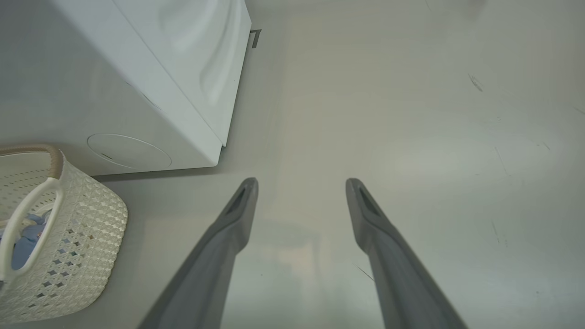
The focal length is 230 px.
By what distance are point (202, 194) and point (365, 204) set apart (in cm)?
34.7

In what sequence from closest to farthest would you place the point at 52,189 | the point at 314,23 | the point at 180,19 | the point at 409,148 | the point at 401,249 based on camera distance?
the point at 401,249 < the point at 52,189 < the point at 180,19 < the point at 409,148 < the point at 314,23

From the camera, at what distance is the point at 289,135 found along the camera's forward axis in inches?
16.43

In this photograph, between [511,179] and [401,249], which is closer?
[401,249]

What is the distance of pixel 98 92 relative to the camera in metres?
0.23

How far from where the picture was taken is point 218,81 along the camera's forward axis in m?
0.40

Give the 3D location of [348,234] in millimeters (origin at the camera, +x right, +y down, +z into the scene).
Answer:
(79, 71, 303)

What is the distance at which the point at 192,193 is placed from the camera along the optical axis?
0.40 metres

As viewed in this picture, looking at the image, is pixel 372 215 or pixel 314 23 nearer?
pixel 372 215

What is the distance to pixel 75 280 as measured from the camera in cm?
28.0

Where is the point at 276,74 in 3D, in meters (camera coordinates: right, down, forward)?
(-0.033, -0.254, 0.518)

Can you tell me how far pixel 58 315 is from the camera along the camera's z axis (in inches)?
11.19

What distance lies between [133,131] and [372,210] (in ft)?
1.05

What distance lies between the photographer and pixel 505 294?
23.0 centimetres

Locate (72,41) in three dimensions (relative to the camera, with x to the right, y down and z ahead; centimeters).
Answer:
(-18.4, -12.0, 17.8)

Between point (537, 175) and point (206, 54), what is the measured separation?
1.713 feet

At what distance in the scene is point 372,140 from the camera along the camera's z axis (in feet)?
1.23

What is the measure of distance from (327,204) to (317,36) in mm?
468

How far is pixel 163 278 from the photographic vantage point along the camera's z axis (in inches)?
12.82

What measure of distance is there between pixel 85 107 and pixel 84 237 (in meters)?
0.17

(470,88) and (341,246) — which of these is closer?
(341,246)

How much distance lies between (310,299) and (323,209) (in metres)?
0.12

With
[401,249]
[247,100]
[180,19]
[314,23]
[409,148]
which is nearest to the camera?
[401,249]
